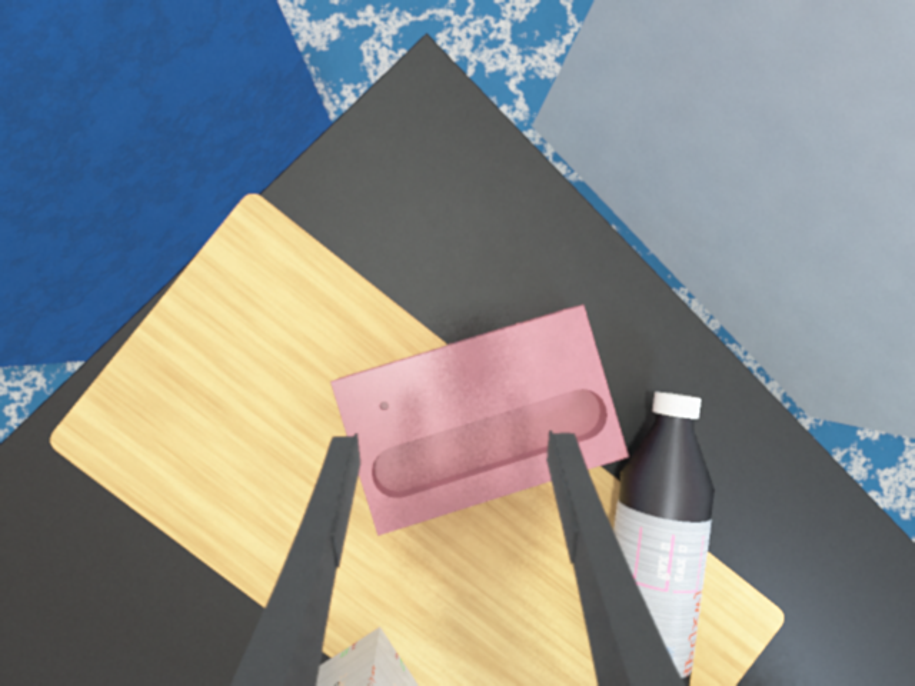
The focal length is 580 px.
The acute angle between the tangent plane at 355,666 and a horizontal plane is 90°.
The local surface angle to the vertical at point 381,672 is 0°.
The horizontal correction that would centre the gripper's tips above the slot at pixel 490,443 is 53 millimeters.
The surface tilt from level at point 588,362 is 0°.
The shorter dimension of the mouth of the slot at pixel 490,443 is 35 millimeters.
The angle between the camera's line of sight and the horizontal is 87°.
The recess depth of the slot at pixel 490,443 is 17 millimeters.
